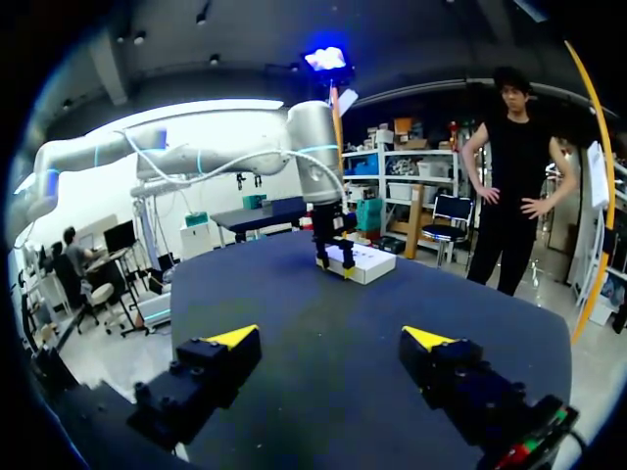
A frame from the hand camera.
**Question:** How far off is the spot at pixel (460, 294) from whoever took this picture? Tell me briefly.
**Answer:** The spot at pixel (460, 294) sits about 42.9 cm away.

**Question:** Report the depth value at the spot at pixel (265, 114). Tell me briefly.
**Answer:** 294.1 cm from the camera.

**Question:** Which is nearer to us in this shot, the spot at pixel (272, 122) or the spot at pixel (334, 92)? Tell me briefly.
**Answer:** It's the spot at pixel (334, 92).

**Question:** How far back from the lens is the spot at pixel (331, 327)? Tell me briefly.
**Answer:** Approximately 37.5 cm.

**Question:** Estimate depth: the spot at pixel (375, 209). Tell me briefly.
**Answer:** The spot at pixel (375, 209) sits about 292.1 cm away.

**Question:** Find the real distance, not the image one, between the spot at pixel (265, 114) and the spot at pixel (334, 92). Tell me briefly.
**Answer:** Somewhere around 268.7 cm.

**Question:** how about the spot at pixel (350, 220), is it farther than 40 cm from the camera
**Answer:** yes

